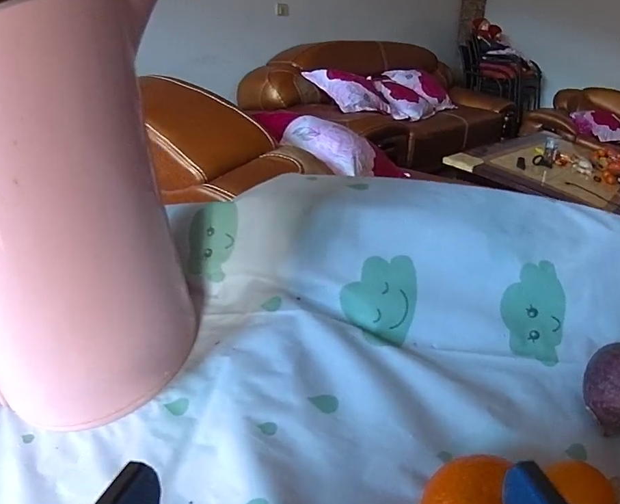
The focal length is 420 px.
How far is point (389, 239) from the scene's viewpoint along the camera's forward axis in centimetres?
25.2

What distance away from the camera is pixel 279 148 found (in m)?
1.123

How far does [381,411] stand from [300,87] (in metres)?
2.364

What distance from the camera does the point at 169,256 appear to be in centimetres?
23.0

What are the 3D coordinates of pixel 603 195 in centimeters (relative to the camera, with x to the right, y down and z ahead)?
(118.5, -30.5, 141.3)

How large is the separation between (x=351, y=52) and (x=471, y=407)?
2.913 m

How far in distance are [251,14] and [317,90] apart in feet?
2.306

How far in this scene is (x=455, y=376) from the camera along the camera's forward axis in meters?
0.206

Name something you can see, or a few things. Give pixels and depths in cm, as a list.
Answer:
- pink kettle (21, 200): 13.9 cm

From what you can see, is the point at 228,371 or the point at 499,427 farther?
the point at 228,371

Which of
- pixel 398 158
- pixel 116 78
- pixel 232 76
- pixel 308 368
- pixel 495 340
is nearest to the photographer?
pixel 116 78

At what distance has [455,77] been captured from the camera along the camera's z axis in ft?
12.294

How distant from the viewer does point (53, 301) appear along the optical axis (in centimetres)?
16.2

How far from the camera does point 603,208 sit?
4.257 feet

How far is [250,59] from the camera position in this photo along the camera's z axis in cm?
245.1

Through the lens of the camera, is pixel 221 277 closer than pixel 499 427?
No

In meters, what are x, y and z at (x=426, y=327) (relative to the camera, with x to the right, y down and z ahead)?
(0.068, 0.042, 0.234)

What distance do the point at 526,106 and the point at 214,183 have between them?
12.053ft
